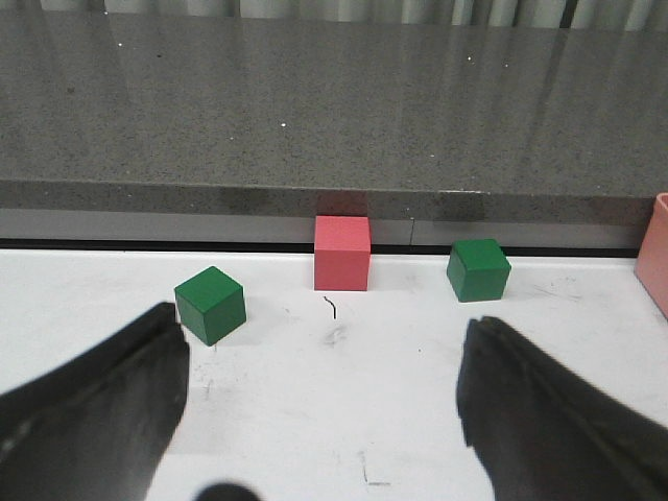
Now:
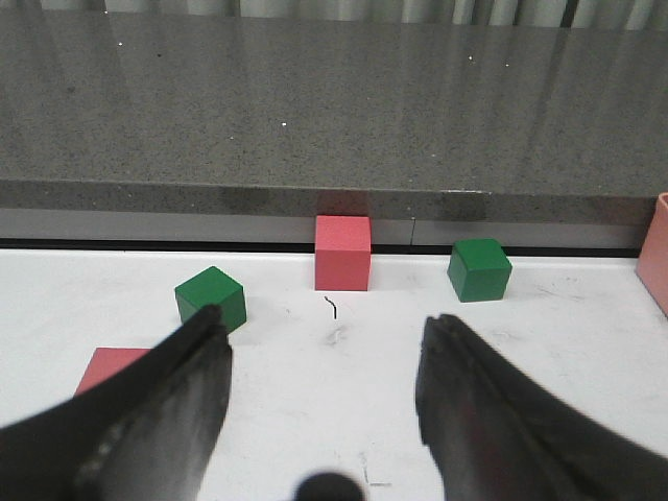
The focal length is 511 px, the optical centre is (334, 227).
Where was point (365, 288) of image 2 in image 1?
[365, 288]
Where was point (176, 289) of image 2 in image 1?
[176, 289]
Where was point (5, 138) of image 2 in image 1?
[5, 138]
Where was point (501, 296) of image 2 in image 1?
[500, 296]
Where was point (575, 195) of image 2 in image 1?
[574, 195]
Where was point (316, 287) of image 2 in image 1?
[316, 287]
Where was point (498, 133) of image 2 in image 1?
[497, 133]
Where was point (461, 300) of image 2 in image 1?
[461, 300]
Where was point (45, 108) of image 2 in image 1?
[45, 108]
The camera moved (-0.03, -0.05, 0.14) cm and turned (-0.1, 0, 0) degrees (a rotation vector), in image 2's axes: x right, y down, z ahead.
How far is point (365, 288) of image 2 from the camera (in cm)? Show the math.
Same point in image 1: (365, 288)
Lens distortion: small
Corrected for the turn = (365, 288) rotated by (0.1, 0, 0) degrees = (365, 287)
Disparity in y = 287 - 288 = -1 px, too small to triangulate
Depth: about 56.7 cm
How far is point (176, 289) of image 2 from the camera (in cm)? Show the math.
Same point in image 1: (176, 289)
Lens distortion: small
Corrected for the turn = (176, 289) rotated by (0.1, 0, 0) degrees = (176, 288)
Disparity in y = 288 - 289 = -1 px, too small to triangulate
Depth: about 49.6 cm
